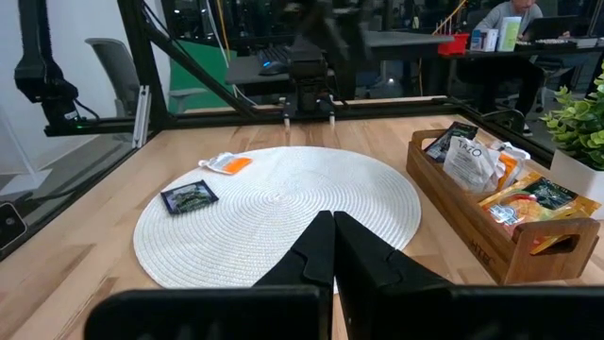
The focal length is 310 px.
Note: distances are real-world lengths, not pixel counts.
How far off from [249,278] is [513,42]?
2.278m

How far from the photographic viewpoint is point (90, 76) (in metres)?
2.618

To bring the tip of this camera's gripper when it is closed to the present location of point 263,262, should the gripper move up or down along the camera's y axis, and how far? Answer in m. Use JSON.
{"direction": "down", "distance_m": 0.077}

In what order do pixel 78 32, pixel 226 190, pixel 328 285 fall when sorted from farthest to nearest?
pixel 78 32, pixel 226 190, pixel 328 285

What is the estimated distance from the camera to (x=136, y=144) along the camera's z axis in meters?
0.653

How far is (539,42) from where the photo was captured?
1.989 m

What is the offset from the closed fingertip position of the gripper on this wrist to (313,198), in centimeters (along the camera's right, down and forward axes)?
(0.1, 2.0, 31.9)

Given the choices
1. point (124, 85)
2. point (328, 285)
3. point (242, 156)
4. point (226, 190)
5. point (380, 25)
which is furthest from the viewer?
point (124, 85)

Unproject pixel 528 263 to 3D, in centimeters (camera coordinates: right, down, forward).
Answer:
(19.9, 8.2, 27.0)

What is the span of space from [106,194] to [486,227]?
518 mm

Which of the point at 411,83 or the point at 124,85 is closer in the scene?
the point at 124,85

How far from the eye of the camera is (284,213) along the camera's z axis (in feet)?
1.317

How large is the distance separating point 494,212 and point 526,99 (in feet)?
9.775

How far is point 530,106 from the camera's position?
2.682 m

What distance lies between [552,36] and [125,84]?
2.778 m

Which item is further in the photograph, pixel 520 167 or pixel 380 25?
pixel 380 25

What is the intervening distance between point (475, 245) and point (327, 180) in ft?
0.731

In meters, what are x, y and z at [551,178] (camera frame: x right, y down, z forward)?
(0.314, 0.008, 0.387)

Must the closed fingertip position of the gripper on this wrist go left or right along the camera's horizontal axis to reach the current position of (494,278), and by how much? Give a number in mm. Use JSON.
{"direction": "right", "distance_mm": 167}

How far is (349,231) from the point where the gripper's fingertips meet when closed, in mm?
23

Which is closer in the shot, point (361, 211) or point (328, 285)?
point (328, 285)

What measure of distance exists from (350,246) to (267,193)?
0.380 metres

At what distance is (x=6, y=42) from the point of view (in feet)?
6.725

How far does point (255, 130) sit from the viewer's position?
0.707 metres

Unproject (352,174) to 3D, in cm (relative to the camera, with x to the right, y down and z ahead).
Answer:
(7.4, 0.4, 48.7)

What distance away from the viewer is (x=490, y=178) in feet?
1.128

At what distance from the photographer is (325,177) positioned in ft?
1.586
